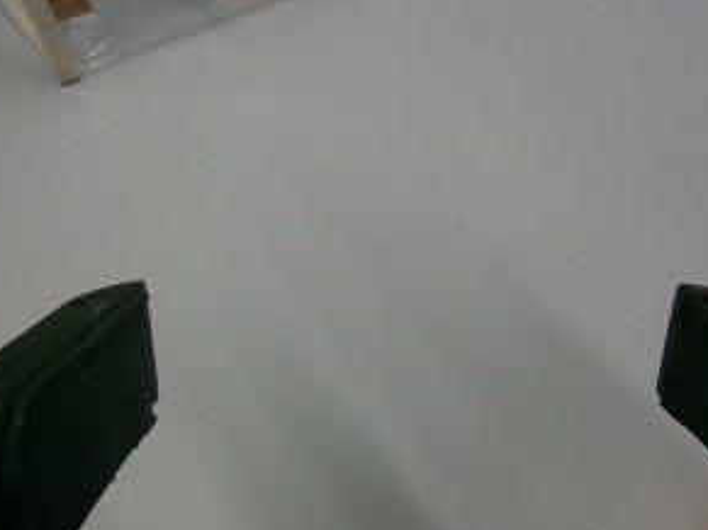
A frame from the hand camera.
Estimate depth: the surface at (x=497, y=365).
Around 18.1 centimetres
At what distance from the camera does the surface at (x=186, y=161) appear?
Around 23.6 centimetres
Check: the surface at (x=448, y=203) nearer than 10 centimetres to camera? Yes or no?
No
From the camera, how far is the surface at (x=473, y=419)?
Around 17.2 centimetres
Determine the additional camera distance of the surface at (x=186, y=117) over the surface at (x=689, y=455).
Around 8.7 centimetres
